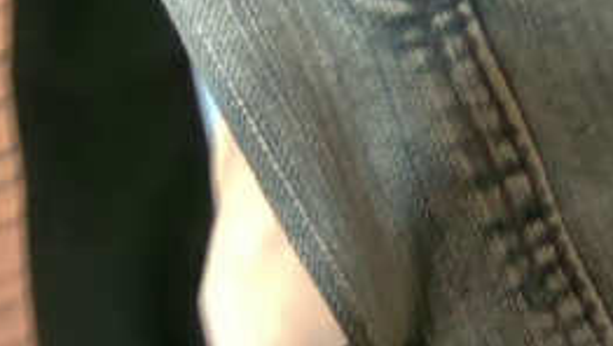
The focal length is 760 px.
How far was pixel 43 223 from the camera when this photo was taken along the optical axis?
19.9 cm

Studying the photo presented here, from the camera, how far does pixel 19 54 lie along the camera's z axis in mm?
195

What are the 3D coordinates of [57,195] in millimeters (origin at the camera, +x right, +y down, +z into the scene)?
(-61, 5, 197)

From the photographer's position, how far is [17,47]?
19.5cm

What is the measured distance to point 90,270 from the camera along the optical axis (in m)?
0.197

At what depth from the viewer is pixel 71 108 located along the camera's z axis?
19.3 cm

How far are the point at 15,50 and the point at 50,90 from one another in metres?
0.014

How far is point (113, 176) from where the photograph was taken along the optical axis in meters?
0.193

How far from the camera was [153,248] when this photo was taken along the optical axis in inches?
7.62

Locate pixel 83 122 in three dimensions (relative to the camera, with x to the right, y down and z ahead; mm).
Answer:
(-54, -13, 193)

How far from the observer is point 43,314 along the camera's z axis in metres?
0.204

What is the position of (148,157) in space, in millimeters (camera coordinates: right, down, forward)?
(-38, -4, 192)

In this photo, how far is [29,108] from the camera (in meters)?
0.196
